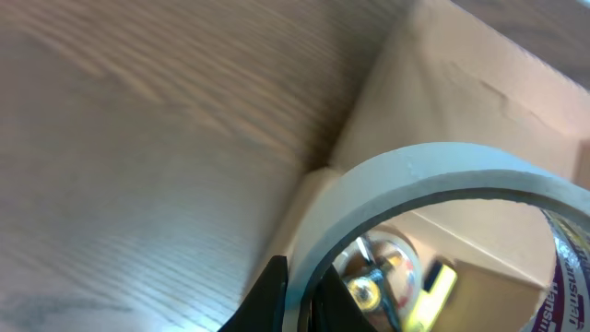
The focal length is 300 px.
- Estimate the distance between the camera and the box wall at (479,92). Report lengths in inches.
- The camera is 9.5 inches from the box wall at (479,92).
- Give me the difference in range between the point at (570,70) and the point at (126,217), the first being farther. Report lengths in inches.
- Roughly 3.5 inches.
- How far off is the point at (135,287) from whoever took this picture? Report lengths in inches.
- The point at (135,287) sits about 10.7 inches away.
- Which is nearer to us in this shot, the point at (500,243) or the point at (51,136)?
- It looks like the point at (500,243) is nearer.
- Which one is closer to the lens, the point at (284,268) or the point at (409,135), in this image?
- Should be the point at (284,268).
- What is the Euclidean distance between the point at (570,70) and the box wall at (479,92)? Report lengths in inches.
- 9.0 inches
